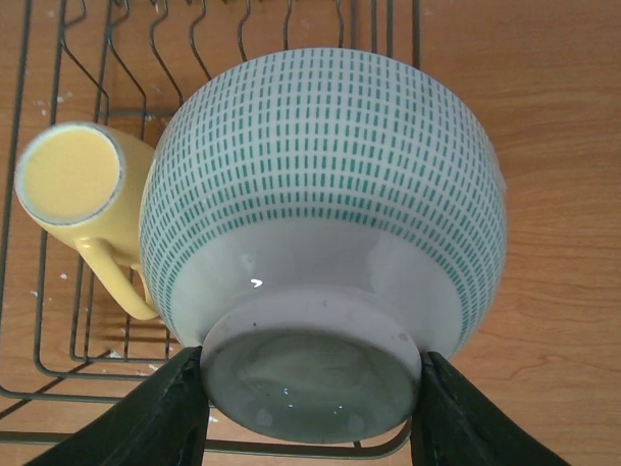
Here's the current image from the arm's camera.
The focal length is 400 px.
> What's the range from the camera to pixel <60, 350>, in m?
0.311 m
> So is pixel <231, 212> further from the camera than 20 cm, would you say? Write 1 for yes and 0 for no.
0
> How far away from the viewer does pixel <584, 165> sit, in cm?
31.3 cm
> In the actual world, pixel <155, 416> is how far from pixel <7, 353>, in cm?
33.2 cm
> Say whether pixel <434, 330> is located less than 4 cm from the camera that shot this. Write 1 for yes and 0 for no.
0
